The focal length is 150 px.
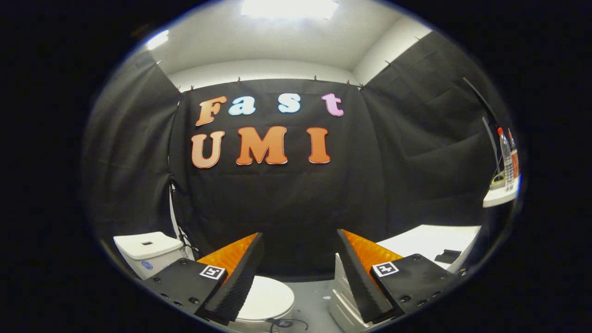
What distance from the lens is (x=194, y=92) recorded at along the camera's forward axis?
45.84 inches

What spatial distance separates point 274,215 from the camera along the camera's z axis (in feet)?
3.607

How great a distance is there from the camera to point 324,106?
1191 mm

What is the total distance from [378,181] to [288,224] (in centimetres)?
82.7

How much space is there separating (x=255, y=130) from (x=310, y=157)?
52.1cm

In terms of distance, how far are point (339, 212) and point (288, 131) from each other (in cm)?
83.8

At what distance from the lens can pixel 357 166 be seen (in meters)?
1.130

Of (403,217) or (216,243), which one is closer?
(403,217)

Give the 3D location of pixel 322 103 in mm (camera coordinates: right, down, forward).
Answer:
(192, -659, 1189)

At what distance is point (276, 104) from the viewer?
46.49 inches

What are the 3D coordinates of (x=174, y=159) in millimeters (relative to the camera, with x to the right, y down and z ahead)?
(-1291, -114, 1111)

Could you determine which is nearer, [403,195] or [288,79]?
[403,195]

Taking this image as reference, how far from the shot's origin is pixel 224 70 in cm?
124.1

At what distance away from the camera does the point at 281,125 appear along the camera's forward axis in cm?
115.1

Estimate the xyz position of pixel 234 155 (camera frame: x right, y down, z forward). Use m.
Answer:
(-0.542, -0.130, 1.137)

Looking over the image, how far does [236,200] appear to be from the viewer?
111.8cm

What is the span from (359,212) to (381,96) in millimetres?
1191

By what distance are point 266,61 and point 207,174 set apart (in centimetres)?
162.7

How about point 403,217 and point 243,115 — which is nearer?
point 403,217

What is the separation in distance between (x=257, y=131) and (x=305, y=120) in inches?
15.93

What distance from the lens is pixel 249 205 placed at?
3.648 feet
